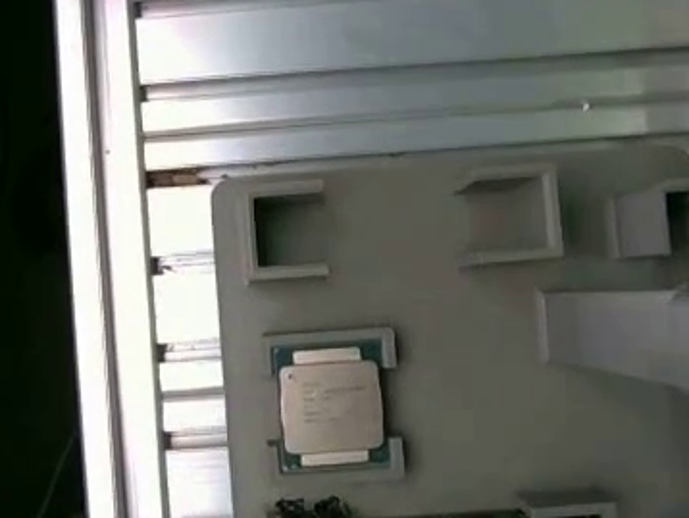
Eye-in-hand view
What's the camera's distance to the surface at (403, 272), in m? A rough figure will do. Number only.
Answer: 0.35
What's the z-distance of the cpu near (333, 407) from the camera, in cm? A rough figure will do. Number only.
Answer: 33
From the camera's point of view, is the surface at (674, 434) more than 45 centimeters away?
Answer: No.
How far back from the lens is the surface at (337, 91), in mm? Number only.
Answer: 354
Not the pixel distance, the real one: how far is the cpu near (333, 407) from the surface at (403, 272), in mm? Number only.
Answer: 68
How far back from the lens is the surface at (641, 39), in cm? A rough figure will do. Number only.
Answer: 37
